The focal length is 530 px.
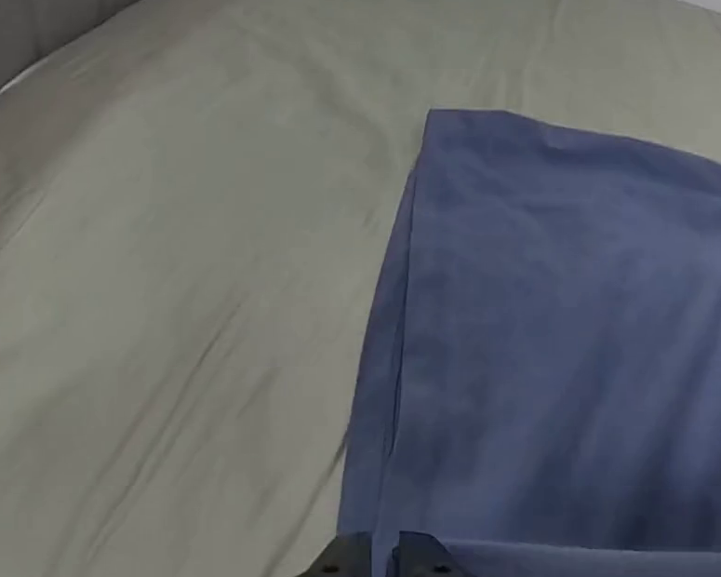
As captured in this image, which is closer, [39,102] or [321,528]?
[321,528]

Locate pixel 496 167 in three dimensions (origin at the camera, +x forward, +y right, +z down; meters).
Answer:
(0.343, 0.091, -0.082)

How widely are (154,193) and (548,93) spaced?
34.6cm

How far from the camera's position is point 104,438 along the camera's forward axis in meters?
0.218

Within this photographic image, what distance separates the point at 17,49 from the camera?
52.1 cm

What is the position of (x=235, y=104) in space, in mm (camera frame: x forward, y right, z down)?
(425, -106, -156)

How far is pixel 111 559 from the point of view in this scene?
0.179m

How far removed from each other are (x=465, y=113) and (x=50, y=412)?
0.341 metres

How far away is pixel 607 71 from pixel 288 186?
0.381 metres

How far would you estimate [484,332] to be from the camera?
25.4cm

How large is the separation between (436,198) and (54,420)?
0.249 meters

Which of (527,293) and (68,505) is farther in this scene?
(527,293)

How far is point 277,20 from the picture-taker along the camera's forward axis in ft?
1.893

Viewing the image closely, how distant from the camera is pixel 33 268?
0.295 metres

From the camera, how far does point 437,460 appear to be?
0.686 ft

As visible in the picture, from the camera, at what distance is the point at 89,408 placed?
229mm

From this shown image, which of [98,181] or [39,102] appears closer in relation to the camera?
[98,181]

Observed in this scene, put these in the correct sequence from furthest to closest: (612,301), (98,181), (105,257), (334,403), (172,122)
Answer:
1. (172,122)
2. (98,181)
3. (105,257)
4. (612,301)
5. (334,403)

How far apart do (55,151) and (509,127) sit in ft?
1.199

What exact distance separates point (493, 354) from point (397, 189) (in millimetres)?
140

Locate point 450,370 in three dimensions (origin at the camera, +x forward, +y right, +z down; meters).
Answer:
(0.239, 0.041, 0.038)

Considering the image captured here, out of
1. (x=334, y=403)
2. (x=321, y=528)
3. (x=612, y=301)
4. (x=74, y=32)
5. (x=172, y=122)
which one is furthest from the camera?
(x=74, y=32)

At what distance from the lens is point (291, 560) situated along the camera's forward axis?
183 millimetres
